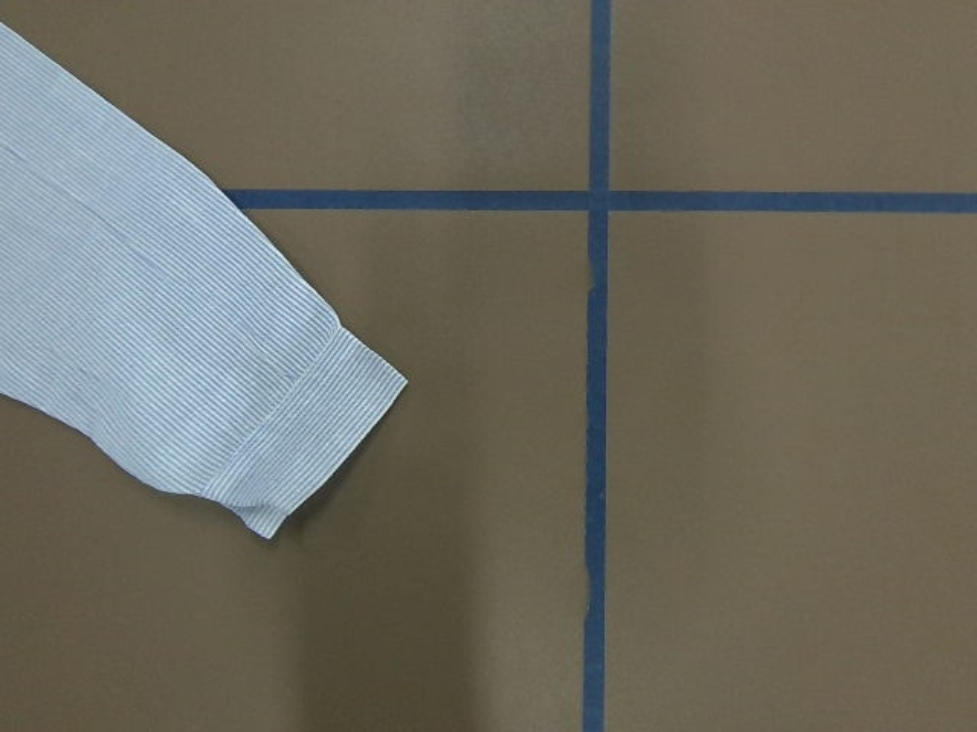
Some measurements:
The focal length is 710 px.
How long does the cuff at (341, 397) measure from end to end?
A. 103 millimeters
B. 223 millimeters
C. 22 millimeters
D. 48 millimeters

A

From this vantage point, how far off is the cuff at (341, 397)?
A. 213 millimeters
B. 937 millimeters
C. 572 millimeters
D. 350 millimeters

D

